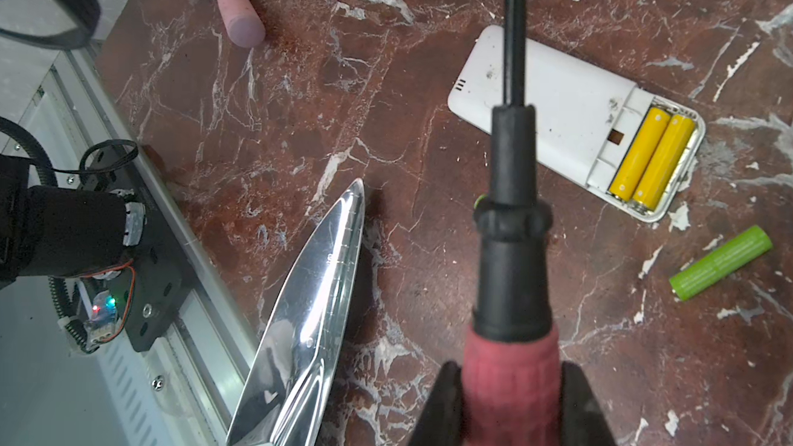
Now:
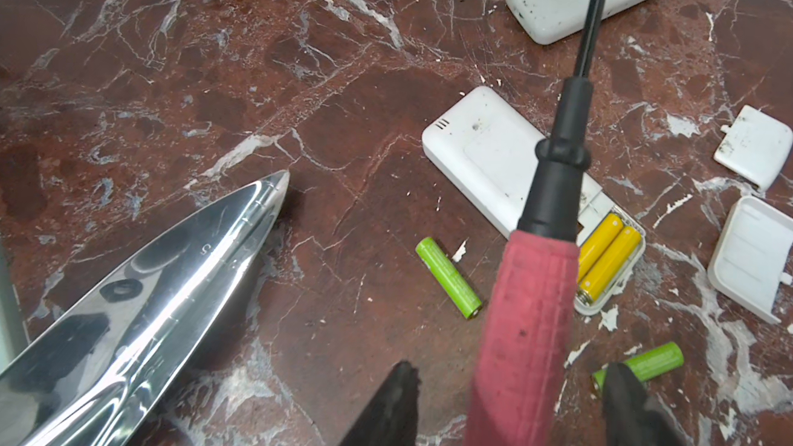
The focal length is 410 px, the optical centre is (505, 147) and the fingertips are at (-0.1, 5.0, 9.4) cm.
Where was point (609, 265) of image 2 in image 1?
[662, 166]
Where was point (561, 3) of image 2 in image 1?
out of view
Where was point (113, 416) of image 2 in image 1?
[321, 386]
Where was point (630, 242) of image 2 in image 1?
[681, 133]
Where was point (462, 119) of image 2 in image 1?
[476, 72]
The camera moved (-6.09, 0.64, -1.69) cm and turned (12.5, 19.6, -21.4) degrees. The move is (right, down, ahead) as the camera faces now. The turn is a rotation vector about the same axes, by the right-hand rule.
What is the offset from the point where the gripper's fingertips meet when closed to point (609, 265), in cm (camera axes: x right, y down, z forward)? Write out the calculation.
Same point in image 1: (662, 166)
Lens distortion: small
With the camera's turn undone = (662, 166) rotated by (-12.5, -19.6, 21.4) degrees = (487, 283)
Parallax in x = 487 - 609 = -122 px
Pixels from centre = 487 - 505 = -18 px
Depth = (focal length * move right - pixels from centre * move ahead) / parallax = (410 * (-6.09) - (-18) * (-1.69)) / (-122) = (-2496.9 - 30.42) / (-122) = -2527.32 / (-122) = 20.7 cm
Right of the camera ≈ 5.3 cm
Down from the camera ≈ 5.6 cm
From the fingertips = (right, down, depth) - fingertips = (5.3, 5.6, 20.7) - (-0.1, 5.0, 9.4) = (5.4, 0.6, 11.3) cm
Is that point where the fingertips would close? no
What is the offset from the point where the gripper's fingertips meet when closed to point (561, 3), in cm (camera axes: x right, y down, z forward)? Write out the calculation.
Same point in image 1: out of view, so can't triangulate
Depth ≈ 28.2 cm
Right of the camera ≈ 3.9 cm
Down from the camera ≈ -9.3 cm
From the fingertips = (right, down, depth) - fingertips = (3.9, -9.3, 28.2) - (-0.1, 5.0, 9.4) = (4.0, -14.3, 18.8) cm
Is that point where the fingertips would close? no
